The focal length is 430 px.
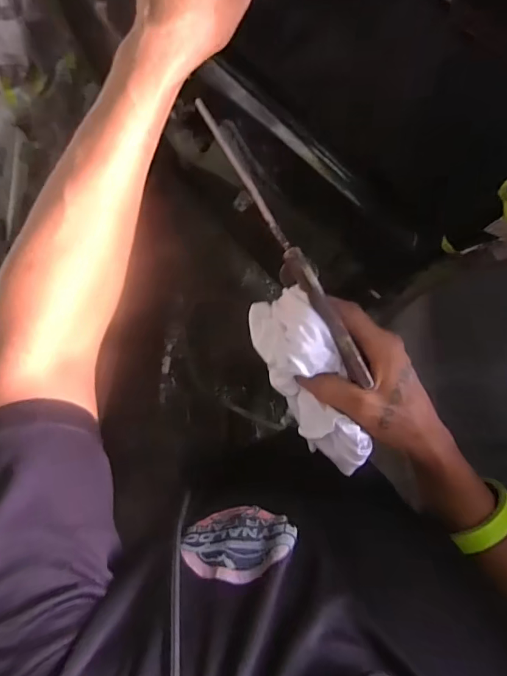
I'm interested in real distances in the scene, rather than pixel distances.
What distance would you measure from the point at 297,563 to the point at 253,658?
0.213 feet

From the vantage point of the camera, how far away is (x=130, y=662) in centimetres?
19.8

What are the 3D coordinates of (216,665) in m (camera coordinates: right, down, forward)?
(-0.018, 0.156, 0.205)

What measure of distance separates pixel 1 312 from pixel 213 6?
0.864 ft

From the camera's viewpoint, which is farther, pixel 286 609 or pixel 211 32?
pixel 211 32

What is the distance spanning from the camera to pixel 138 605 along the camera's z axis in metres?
0.224

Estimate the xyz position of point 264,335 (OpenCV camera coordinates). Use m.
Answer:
(0.010, -0.002, 0.370)

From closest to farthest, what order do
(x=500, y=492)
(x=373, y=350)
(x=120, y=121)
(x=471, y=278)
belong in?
(x=120, y=121), (x=373, y=350), (x=500, y=492), (x=471, y=278)

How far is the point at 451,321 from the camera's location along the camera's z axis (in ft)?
3.112

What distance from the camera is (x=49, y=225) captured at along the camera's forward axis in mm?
293

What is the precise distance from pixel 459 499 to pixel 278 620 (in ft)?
0.727

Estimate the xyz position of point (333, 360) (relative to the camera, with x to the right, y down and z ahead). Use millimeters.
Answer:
(66, 19, 355)

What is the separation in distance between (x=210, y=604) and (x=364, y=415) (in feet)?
0.586

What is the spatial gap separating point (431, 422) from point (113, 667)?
278mm

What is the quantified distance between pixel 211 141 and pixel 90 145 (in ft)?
2.165

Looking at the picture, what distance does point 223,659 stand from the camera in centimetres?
20.8

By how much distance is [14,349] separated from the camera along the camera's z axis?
0.281 metres

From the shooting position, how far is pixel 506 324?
2.654 feet

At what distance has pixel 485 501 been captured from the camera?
386 mm

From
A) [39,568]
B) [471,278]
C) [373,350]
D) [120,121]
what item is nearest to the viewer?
[39,568]

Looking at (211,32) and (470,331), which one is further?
(470,331)

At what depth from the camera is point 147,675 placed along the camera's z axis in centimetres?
19.5

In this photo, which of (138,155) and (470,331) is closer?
(138,155)
